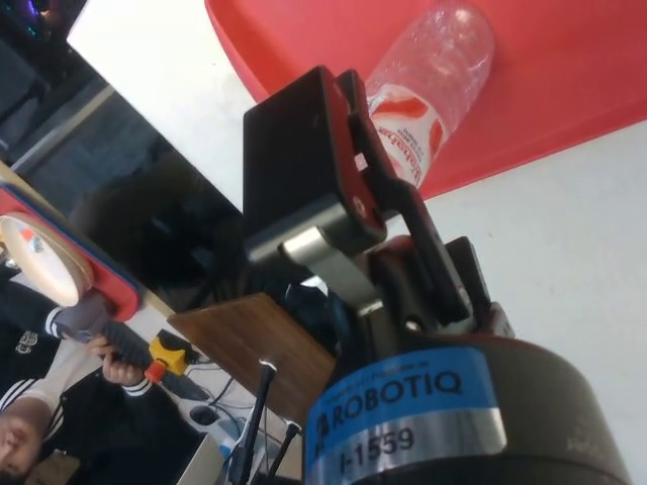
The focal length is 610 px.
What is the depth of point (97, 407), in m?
1.773
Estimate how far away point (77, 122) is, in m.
1.671
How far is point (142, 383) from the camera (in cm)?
167.7
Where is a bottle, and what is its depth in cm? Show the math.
Position in the image: (423, 86)
Edge pixels: (383, 58), (467, 111)
Size in the image = sqrt((467 - 383)^2 + (111 - 58)^2) = 99 px
Actual size: about 6.3 cm
Distance from the camera = focal length * actual size / size in the image = 610 * 6.3 / 99 = 38.8 cm
